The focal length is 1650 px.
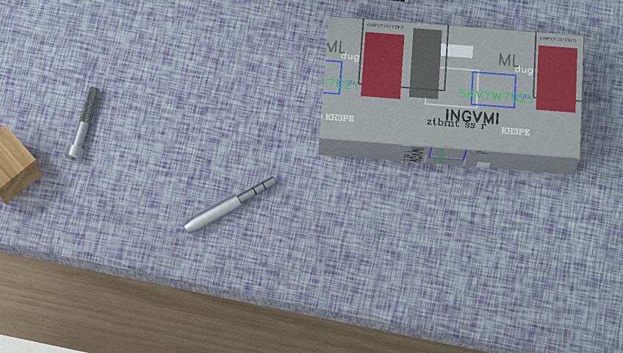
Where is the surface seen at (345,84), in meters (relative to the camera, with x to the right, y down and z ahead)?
(0.024, -0.064, 1.145)

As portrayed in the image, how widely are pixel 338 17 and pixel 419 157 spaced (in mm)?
113

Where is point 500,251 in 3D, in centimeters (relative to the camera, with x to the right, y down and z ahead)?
(13.1, 5.2, 114.8)

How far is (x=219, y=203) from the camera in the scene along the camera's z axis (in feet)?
3.76

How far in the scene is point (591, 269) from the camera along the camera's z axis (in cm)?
114.5

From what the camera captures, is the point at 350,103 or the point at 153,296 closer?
the point at 350,103

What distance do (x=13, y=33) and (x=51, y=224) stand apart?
0.15 meters

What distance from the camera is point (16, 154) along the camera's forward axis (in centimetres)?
113.1

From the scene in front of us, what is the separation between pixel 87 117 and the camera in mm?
1166

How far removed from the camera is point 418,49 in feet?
3.78

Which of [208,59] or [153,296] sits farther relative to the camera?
[153,296]

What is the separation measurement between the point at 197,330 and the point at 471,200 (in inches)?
30.13

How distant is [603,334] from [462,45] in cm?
22.2

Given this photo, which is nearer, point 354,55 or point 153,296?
point 354,55

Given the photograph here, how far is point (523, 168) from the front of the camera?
1162 mm

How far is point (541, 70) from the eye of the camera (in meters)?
1.15

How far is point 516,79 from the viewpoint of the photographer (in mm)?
1147
